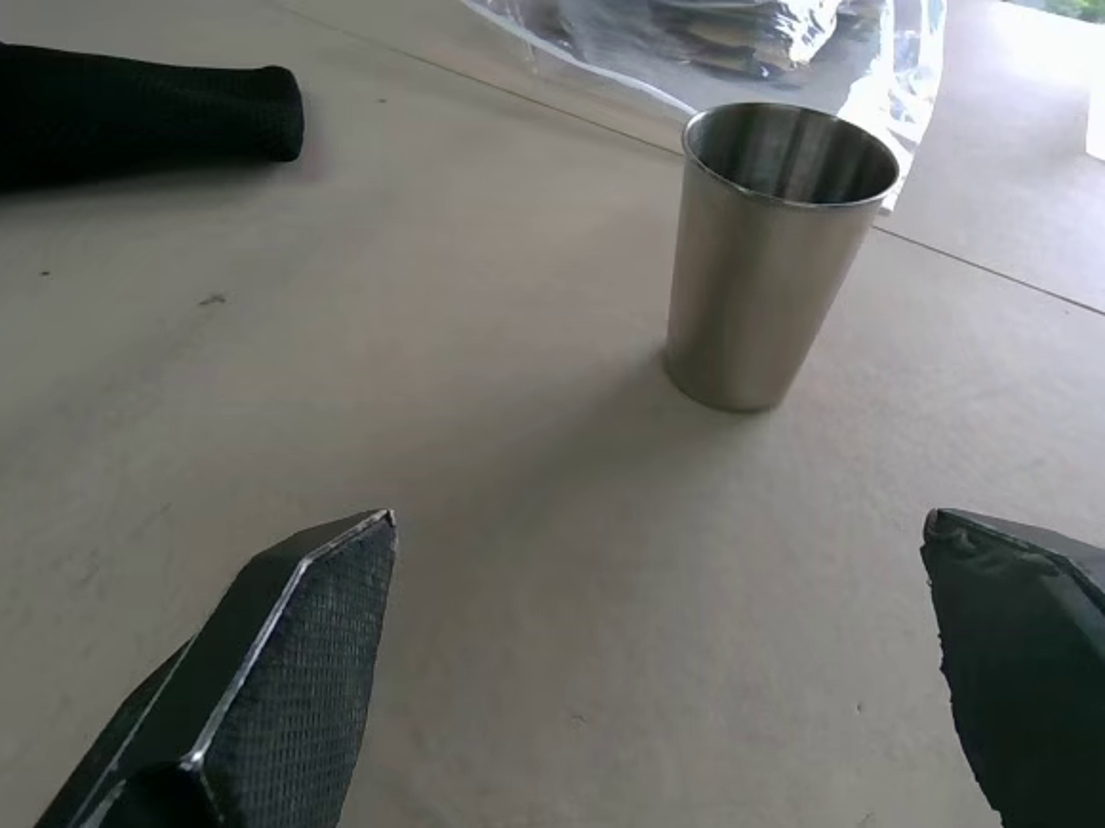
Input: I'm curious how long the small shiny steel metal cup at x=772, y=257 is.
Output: around 0.089 m
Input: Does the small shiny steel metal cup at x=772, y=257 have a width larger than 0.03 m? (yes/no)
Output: Yes
